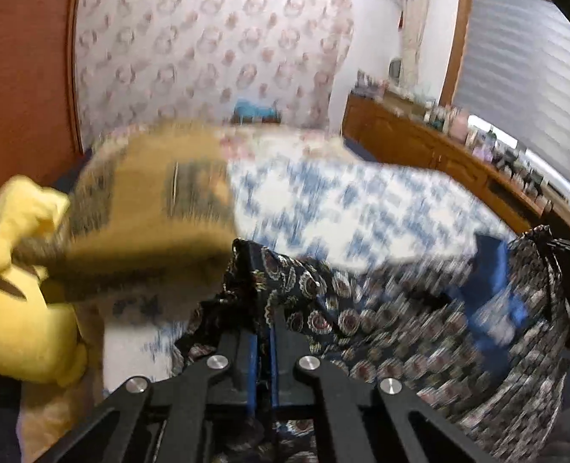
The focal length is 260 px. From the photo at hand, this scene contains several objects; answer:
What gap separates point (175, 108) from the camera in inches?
67.53

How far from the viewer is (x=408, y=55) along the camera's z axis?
168.6cm

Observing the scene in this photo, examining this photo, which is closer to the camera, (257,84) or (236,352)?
(236,352)

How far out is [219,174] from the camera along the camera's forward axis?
214 mm

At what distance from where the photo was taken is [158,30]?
128.2cm

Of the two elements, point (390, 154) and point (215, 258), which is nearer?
point (215, 258)

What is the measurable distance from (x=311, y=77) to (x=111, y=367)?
2.274 meters

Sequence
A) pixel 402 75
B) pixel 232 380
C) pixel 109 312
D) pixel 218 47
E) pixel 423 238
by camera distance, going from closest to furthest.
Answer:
pixel 232 380 → pixel 109 312 → pixel 423 238 → pixel 218 47 → pixel 402 75

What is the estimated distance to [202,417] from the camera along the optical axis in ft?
0.163

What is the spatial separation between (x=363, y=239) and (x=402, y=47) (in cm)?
243.9

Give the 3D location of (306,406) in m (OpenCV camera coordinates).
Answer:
(0.007, 0.048, 0.061)

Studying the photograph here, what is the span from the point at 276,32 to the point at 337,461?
87.59 inches

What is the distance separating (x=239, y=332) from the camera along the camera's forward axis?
91 mm

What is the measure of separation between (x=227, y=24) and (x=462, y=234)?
6.566ft

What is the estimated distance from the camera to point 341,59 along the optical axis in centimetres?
186.9

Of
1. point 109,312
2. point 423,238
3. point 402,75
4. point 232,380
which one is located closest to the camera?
point 232,380

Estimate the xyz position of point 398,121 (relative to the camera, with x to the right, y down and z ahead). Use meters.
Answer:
(0.833, -0.800, 1.672)

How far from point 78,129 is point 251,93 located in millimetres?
1363

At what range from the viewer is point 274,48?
1682 mm

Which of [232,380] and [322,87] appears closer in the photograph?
[232,380]

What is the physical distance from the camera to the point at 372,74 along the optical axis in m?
2.067

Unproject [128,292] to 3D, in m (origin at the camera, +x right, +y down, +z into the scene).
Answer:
(-0.113, 0.043, 0.162)

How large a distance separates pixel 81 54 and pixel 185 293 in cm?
213.0
